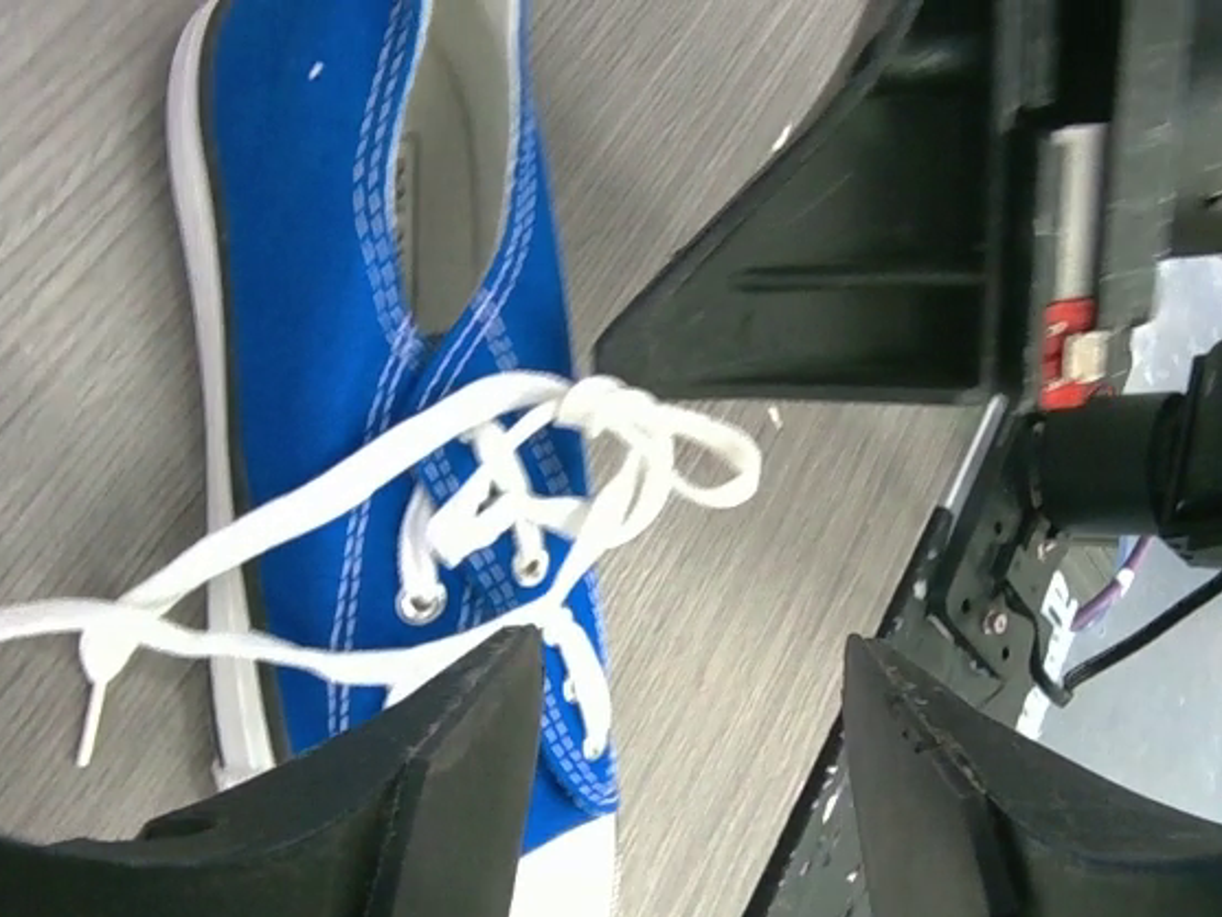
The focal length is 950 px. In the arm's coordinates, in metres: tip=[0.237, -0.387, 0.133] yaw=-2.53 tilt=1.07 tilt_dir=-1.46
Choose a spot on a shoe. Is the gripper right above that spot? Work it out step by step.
Shoe: pixel (411, 525)
Spot straight below the gripper: (377, 603)
Error right in the picture ≈ -0.014 m, after correcting for the viewing angle (in raw pixels, the point is right of the landing spot)
Error up in the picture ≈ 0.020 m
Picture right, in the arm's axes = (cos(yaw), sin(yaw)) = (cos(-2.53), sin(-2.53)) = (-0.819, -0.574)
Picture up, in the arm's axes = (-sin(yaw), cos(yaw)) = (0.574, -0.819)
Move = error right × picture right + error up × picture up = -0.014 × (-0.819, -0.574) + 0.020 × (0.574, -0.819) = (0.023, -0.008) m
Target = tip + move = (0.237, -0.387) + (0.023, -0.008) = (0.260, -0.395) m
Length of the move = √(0.023² + (-0.008)²) = 0.024 m
Lined up (within 0.02 m)? 0.024 ≥ 0.02, so no
